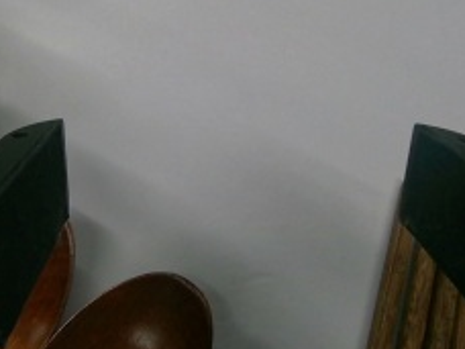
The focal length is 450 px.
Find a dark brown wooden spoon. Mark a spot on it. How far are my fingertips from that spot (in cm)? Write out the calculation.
Where the fingertips would meet: pixel (226, 138), depth ≈ 11.2 cm
Dark brown wooden spoon: pixel (147, 319), depth ≈ 12.0 cm
Forward = object depth - fingertip depth = 12.0 - 11.2 = 0.8 cm
Right of the fingertips ≈ -2.1 cm
Down from the fingertips ≈ 5.0 cm
Distance = √(forward² + right² + down²) = √(0.8² + (-2.1)² + 5.0²) = 5.5 cm
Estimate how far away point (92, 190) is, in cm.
15.8
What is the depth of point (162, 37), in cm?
19.7
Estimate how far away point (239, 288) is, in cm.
14.3
